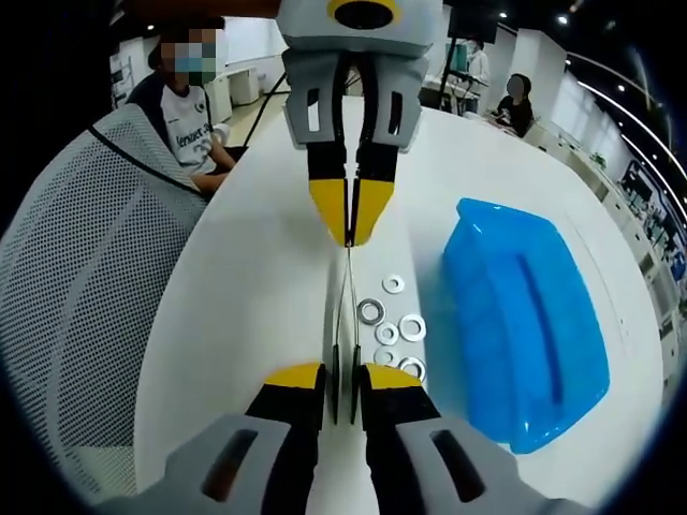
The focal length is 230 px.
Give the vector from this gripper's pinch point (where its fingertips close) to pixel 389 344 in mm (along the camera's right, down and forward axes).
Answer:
(23, -10, 7)

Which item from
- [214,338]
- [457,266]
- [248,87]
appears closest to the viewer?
[214,338]

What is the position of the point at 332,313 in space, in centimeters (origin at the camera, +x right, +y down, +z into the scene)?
(-0.9, 3.3, 14.4)

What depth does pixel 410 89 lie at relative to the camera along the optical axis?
0.317 ft

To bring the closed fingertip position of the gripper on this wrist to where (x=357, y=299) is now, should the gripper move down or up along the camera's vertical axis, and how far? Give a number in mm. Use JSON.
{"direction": "up", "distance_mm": 36}

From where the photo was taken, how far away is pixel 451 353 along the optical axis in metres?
0.131

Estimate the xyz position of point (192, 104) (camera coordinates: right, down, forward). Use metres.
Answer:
(-0.508, -0.524, 0.483)

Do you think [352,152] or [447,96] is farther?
[447,96]

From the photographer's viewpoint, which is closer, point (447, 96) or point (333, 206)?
point (333, 206)

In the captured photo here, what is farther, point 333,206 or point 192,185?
point 192,185

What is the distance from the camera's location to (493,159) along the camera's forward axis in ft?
1.132

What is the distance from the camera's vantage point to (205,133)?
0.580m

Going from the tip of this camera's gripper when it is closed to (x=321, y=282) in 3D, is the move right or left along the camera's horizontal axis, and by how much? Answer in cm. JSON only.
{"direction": "left", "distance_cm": 2.1}

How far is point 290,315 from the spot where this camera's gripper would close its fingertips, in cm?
5.1

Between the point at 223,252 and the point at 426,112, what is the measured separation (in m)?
0.608

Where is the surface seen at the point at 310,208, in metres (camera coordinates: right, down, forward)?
(-0.033, -0.050, 0.205)

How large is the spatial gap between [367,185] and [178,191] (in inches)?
7.60

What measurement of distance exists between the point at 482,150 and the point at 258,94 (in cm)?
433.2

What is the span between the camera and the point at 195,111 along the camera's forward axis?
51.0 cm

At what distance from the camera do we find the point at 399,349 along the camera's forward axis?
0.132 meters

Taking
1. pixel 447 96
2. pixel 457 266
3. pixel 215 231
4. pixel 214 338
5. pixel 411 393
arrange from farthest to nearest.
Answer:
pixel 447 96 → pixel 215 231 → pixel 457 266 → pixel 214 338 → pixel 411 393

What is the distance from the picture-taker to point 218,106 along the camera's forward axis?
221.3 cm

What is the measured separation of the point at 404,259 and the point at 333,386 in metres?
0.109

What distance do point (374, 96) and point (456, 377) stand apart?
17.8cm

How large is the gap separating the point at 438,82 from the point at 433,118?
1790 mm

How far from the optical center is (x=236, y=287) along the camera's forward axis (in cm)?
15.0

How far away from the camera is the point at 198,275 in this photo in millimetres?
153
